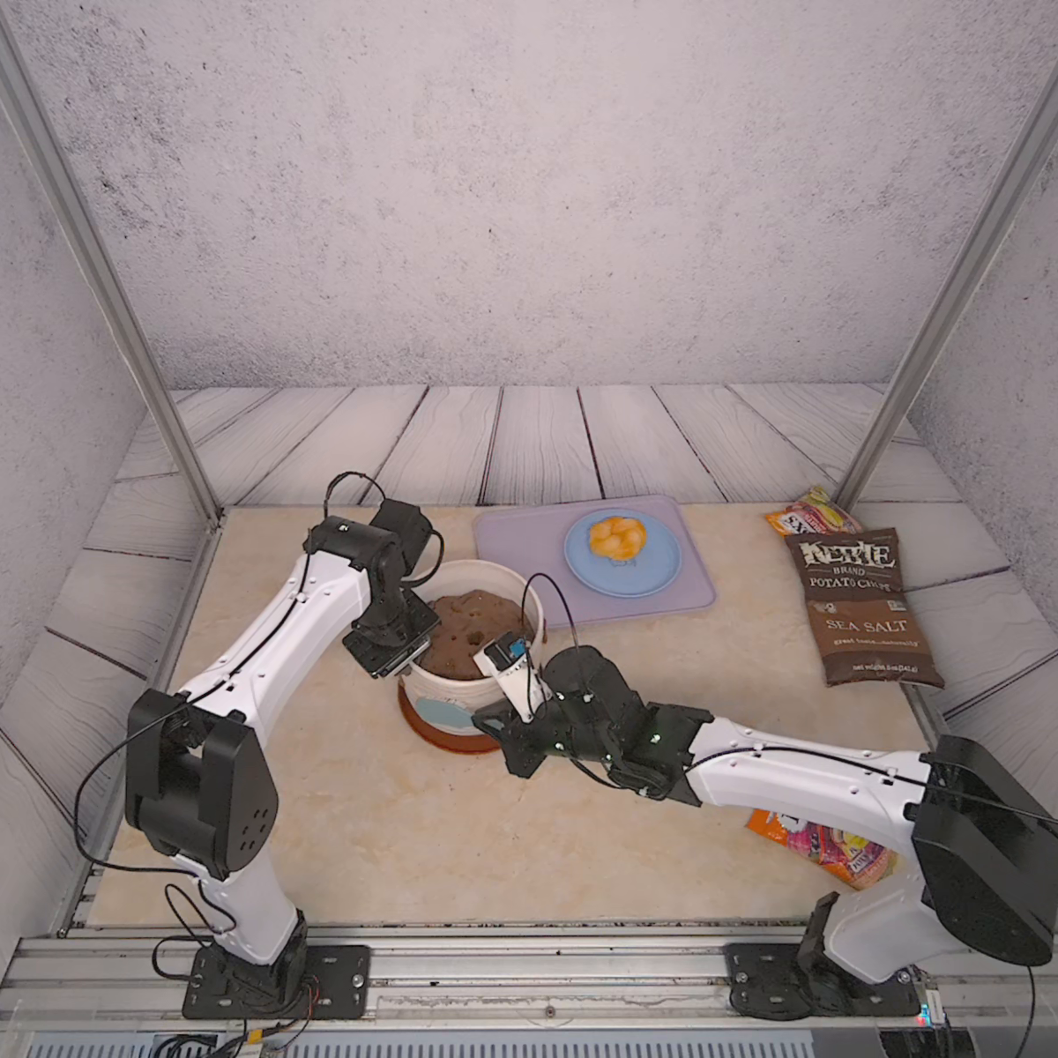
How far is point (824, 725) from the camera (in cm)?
95.6
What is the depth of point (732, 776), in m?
0.55
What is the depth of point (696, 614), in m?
1.09
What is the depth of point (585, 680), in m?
0.61
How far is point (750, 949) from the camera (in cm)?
76.4
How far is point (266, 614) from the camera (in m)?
0.54
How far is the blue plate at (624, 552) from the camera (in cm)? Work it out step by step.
Actual size ≈ 19.9 cm
Endpoints: (566, 552), (683, 552)
Size in pixels = 683 − 566 = 117 px
Focal length ≈ 670 px
Distance = focal length × actual size ÷ size in pixels = 670 × 19.9 ÷ 117 = 114.0 cm
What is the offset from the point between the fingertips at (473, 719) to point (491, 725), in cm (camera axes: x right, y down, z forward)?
2.2, 0.4, -1.1
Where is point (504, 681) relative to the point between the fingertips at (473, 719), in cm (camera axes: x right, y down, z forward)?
3.6, -6.1, -8.2
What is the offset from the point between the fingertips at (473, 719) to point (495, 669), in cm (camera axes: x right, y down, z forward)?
2.6, -7.4, -8.2
